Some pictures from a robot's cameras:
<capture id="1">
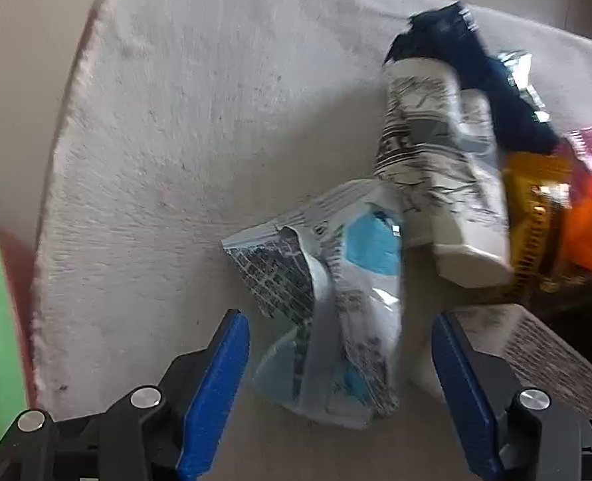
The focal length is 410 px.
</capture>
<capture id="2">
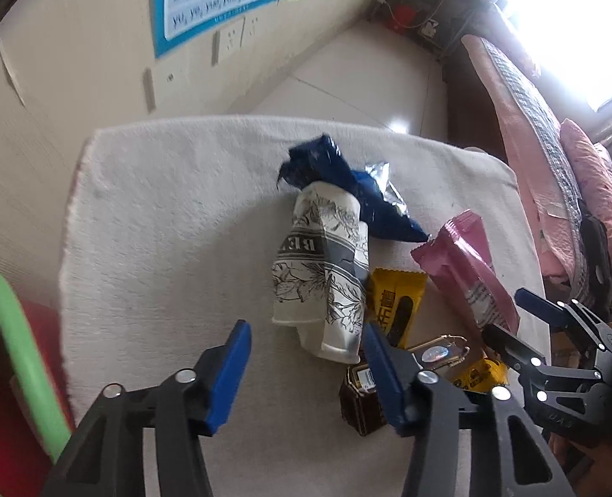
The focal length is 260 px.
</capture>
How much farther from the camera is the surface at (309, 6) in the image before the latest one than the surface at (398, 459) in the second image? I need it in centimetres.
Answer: 6.0 centimetres.
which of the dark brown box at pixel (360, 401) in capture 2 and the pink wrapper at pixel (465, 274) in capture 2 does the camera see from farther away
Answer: The pink wrapper.
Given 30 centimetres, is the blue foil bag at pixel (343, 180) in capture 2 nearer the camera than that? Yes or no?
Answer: Yes.
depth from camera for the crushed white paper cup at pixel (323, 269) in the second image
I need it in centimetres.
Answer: Around 12.5 centimetres.
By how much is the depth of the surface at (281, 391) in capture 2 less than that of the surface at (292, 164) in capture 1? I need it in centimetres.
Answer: 3.8 centimetres.
